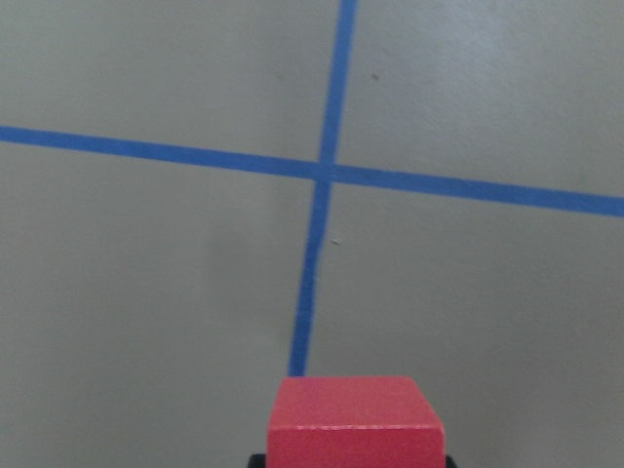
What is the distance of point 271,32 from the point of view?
26.7cm

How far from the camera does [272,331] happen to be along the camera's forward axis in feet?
0.823

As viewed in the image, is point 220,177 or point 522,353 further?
point 220,177

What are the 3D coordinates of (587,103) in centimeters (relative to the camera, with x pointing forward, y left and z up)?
(23.6, -14.5, 6.8)

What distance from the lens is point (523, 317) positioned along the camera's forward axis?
0.232 metres

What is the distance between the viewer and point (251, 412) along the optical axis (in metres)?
0.249

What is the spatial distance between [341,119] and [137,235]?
13.8cm

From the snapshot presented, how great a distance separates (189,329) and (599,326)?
0.714 feet

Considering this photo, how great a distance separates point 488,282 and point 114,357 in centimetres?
21.6

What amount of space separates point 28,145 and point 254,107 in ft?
0.487

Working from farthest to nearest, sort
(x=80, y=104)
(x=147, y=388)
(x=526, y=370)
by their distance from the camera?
(x=80, y=104)
(x=147, y=388)
(x=526, y=370)

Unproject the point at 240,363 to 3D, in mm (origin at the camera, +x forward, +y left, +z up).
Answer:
(252, 40, -73)

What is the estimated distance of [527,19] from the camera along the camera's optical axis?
0.802ft

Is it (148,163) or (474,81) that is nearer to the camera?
(474,81)

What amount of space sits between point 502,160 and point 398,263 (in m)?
0.078

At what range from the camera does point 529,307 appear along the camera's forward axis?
0.232 m

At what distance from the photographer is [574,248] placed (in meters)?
0.231

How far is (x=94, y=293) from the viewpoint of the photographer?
0.269m

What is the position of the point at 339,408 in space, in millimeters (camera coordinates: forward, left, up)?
(141, -9, -55)

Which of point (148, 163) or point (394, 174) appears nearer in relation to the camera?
point (394, 174)

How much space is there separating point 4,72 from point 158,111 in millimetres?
113

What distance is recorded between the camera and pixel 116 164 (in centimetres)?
27.4

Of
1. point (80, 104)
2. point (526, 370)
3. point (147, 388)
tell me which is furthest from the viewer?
point (80, 104)
